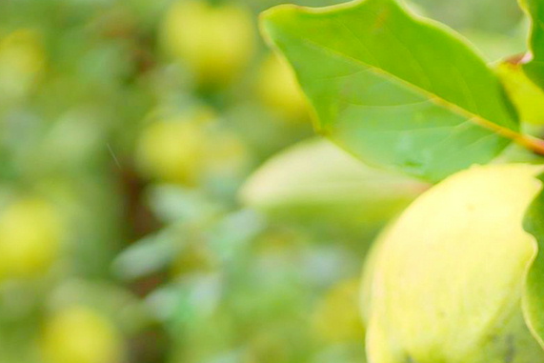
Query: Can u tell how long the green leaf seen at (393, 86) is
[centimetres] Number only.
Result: 8
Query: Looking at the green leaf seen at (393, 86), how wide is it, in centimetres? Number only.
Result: 5
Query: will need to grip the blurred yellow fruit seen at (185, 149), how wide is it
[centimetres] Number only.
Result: 6
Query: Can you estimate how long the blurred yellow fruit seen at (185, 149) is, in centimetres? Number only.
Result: 9
